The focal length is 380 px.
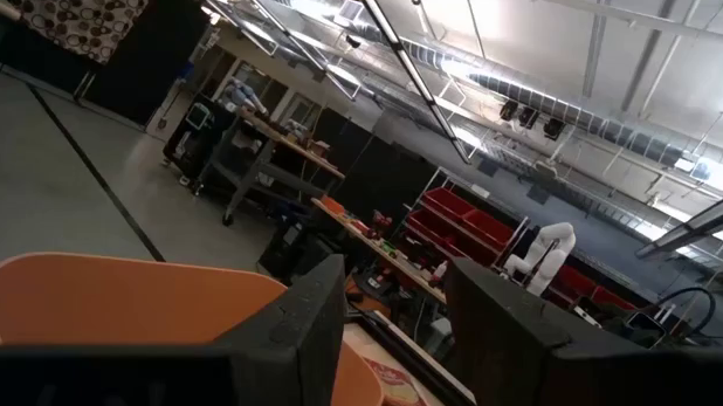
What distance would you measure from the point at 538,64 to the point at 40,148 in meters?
4.402

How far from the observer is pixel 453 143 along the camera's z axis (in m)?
5.000

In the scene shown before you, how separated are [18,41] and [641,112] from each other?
6.243m

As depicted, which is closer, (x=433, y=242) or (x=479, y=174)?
(x=433, y=242)

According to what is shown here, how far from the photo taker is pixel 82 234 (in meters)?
2.331

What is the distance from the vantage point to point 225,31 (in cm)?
521.4

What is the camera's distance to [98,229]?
8.147ft

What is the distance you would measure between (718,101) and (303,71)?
14.287ft

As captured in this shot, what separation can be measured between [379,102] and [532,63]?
2136 mm

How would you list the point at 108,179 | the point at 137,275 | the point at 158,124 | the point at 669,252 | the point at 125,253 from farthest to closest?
the point at 158,124, the point at 669,252, the point at 108,179, the point at 125,253, the point at 137,275

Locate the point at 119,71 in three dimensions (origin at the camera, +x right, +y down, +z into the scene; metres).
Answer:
(-2.857, -1.550, 4.486)

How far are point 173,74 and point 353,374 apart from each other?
207.98 inches

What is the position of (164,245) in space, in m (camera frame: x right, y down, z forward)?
(-1.451, 0.310, 2.785)

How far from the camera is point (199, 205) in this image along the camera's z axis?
3980mm

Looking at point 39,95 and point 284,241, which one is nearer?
point 284,241

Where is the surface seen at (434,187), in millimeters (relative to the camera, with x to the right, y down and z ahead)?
(889, -184, 4609)

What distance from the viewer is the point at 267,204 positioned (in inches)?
180.67

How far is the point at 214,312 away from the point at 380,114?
16.584 feet

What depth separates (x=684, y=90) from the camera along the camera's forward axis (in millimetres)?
2956

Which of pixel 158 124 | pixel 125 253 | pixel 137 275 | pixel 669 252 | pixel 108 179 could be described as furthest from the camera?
pixel 158 124

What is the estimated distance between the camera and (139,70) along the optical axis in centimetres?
457.7

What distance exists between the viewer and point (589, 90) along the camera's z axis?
351.3cm

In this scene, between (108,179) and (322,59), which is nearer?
(108,179)
